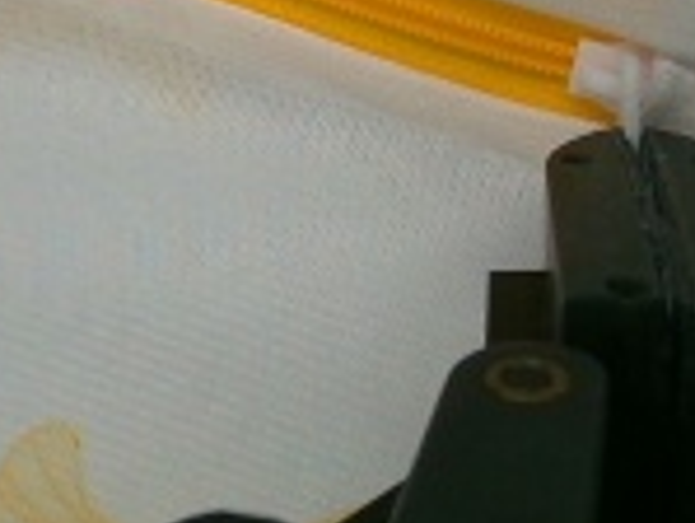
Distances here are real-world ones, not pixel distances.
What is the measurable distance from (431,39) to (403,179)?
1.7cm

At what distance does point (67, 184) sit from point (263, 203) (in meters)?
0.028

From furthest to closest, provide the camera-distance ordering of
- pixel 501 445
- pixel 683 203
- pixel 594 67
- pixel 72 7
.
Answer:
pixel 72 7
pixel 594 67
pixel 683 203
pixel 501 445

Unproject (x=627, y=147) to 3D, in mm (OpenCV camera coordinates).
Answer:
(29, -12, 102)

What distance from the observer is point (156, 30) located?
139mm

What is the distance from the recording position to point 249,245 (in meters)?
0.129

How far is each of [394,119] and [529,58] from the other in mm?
19

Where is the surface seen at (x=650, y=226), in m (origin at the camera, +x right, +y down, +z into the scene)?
(0.027, -0.003, 0.087)

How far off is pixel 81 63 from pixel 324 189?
0.041m

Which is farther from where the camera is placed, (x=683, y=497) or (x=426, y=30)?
(x=426, y=30)

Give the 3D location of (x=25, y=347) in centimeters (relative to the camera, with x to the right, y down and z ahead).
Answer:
(-3.9, 1.0, 13.6)

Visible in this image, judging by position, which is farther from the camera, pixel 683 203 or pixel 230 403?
pixel 230 403

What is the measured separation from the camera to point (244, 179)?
5.18 inches

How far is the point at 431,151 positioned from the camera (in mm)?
122

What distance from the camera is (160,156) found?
0.137 metres

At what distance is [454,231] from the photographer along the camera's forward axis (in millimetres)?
119

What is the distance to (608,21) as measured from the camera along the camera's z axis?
111mm

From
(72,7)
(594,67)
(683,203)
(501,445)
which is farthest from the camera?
(72,7)

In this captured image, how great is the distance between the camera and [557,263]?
0.083 metres

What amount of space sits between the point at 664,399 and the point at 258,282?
2.39 inches

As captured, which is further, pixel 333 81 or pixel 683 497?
pixel 333 81

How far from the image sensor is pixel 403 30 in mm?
123
